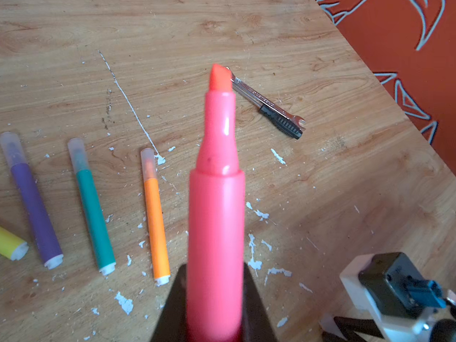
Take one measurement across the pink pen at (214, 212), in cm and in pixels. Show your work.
Actual size ≈ 1.5 cm
Opposite edges: (189, 212), (244, 214)
Size in the image = √((244 - 189)² + (214 - 212)²) = 55 px
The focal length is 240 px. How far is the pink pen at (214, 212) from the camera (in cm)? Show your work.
Distance from the camera = focal length × actual size / size in the image = 240 × 1.5 / 55 = 6.5 cm
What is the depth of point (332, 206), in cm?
35.2
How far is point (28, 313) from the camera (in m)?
0.201
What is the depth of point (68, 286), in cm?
21.8
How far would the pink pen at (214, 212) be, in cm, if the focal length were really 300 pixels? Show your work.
Distance from the camera = focal length × actual size / size in the image = 300 × 1.5 / 55 = 8.2 cm
